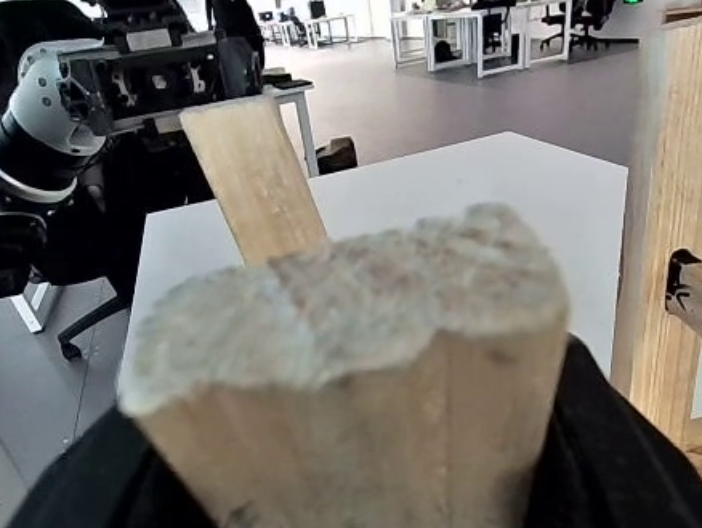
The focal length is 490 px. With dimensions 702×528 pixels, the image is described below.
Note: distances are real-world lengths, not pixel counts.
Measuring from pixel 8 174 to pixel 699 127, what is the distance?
1.325 ft

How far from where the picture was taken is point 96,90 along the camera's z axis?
23.9cm

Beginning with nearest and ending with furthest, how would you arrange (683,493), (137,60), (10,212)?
1. (683,493)
2. (137,60)
3. (10,212)

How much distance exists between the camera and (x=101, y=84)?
9.38 inches

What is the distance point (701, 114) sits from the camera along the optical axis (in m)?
0.146

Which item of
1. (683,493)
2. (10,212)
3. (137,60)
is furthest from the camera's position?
(10,212)

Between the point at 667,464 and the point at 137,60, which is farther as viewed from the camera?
the point at 137,60

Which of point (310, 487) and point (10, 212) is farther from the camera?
point (10, 212)

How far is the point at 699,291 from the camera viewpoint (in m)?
0.159

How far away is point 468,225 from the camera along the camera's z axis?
0.063 meters

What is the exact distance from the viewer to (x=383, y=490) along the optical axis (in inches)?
2.37

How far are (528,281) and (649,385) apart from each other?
0.548ft

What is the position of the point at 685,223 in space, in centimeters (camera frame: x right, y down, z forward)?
(10.9, -1.3, 16.0)

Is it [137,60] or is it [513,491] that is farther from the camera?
[137,60]

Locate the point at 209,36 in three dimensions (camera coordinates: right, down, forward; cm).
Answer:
(-7.3, -11.7, 25.8)

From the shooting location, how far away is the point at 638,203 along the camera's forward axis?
0.531ft

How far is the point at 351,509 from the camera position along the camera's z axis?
6.1 cm

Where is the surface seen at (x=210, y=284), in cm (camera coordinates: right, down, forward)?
(-1.8, 0.3, 6.3)

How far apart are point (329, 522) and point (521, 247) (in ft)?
0.140

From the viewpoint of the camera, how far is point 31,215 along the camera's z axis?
376mm

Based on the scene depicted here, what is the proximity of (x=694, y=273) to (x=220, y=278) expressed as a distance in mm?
161
